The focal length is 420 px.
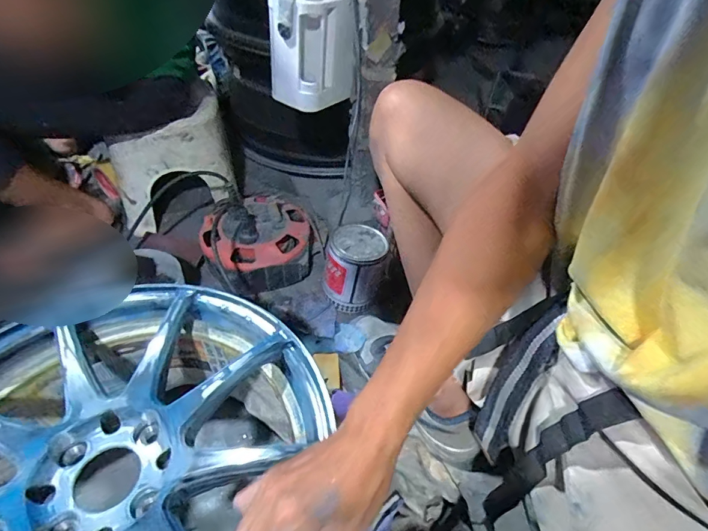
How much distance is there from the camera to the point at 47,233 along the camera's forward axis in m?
0.780

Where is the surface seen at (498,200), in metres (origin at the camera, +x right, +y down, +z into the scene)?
(0.115, -0.052, 0.334)

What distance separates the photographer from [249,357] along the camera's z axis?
0.457 metres

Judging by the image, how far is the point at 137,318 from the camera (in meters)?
0.525

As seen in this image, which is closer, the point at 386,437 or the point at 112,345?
the point at 386,437

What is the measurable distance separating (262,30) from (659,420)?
866 millimetres

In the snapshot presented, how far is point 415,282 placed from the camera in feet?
1.826

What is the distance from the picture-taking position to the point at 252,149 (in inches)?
42.92

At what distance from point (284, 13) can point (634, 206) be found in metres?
0.545

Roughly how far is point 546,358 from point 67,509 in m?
0.451

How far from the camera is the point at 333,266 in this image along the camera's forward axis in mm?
737

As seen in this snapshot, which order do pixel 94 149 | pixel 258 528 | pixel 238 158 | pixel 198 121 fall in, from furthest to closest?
pixel 238 158, pixel 94 149, pixel 198 121, pixel 258 528

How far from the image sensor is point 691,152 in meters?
0.220

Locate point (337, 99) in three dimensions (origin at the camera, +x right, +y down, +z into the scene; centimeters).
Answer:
(-2.8, -28.3, 71.3)

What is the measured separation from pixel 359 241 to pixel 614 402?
1.609 feet

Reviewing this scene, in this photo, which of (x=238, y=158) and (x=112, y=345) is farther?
(x=238, y=158)

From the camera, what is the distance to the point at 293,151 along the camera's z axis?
1048 mm

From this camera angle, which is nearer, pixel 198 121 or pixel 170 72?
pixel 170 72

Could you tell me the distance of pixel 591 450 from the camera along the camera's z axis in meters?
0.324

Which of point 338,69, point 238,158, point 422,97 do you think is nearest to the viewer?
point 422,97

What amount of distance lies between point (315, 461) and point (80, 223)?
731 millimetres

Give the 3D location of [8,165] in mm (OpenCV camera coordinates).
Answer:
(-556, -161, 674)

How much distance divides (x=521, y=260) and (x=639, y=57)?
156mm
